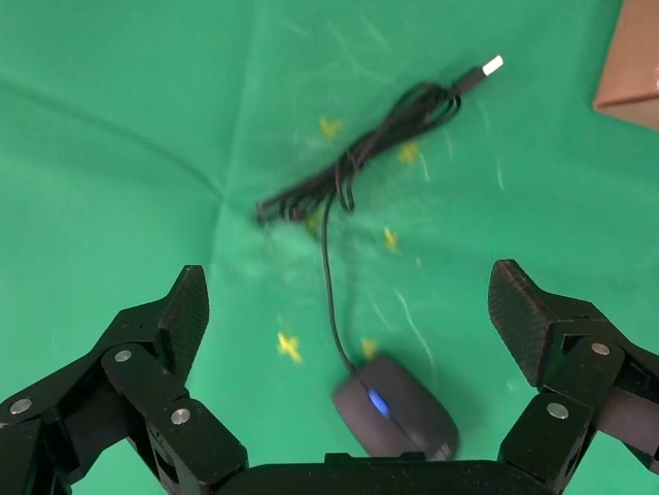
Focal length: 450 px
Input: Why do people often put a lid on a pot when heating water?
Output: A lid traps heat and steam, so the water boils faster.
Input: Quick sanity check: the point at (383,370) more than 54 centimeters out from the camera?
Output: no
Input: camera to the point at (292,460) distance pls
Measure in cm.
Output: That's 32.2 centimeters.
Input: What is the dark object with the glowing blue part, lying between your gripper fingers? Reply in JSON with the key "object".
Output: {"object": "computer mouse"}
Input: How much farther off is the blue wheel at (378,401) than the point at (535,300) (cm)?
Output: That's about 18.8 centimeters.
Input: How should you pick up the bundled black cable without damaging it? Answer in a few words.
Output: Grip the bundle gently, don't yank
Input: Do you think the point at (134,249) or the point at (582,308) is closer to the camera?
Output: the point at (582,308)
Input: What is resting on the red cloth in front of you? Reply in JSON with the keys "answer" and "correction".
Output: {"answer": "a wired computer mouse", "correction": "the cloth is green, not red"}
